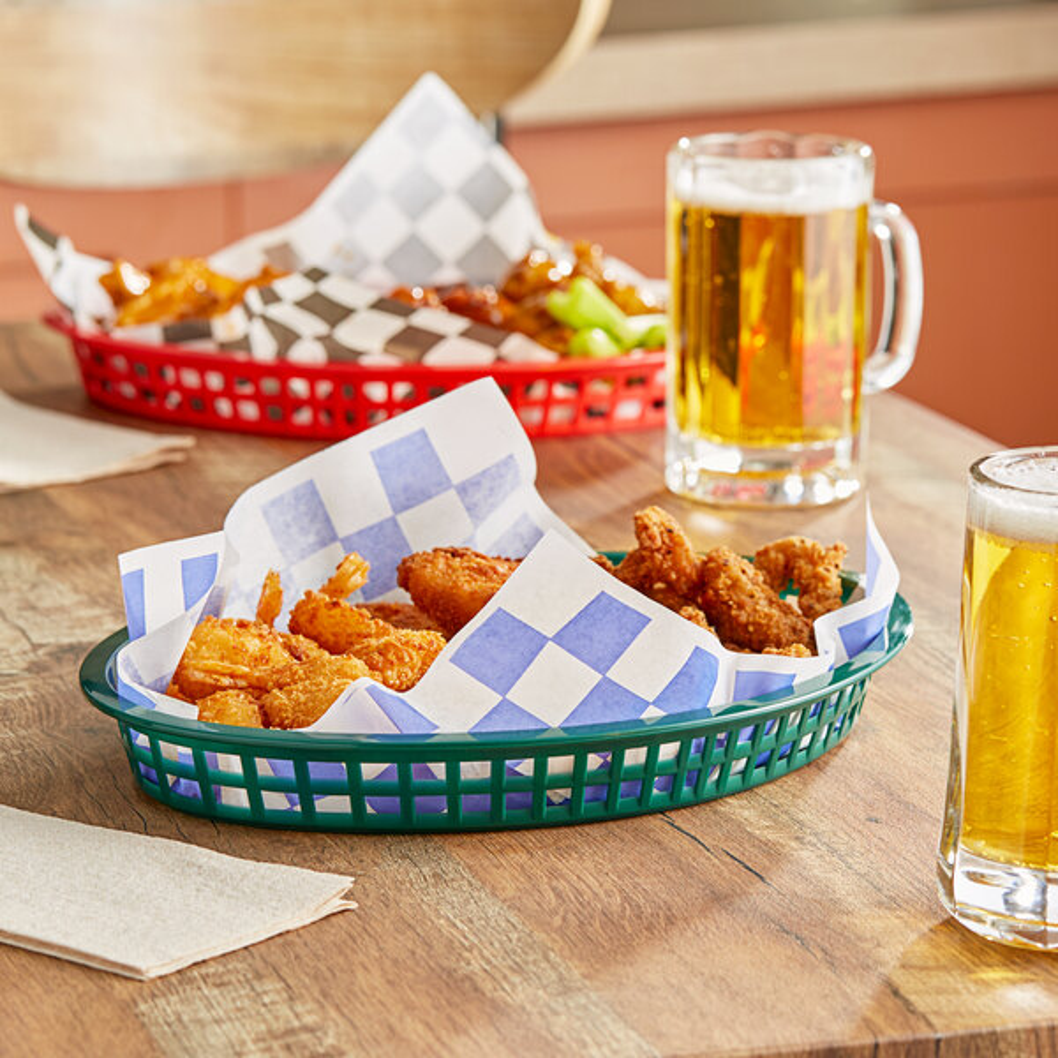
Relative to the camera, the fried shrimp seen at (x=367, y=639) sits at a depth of 91 centimetres.
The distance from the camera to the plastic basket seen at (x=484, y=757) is 84 centimetres.
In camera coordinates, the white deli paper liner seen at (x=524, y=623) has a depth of 85 centimetres.
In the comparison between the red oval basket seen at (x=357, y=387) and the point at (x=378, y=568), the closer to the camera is the point at (x=378, y=568).
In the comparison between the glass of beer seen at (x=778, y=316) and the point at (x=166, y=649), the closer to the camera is the point at (x=166, y=649).
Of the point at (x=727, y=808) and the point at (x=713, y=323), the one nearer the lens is the point at (x=727, y=808).
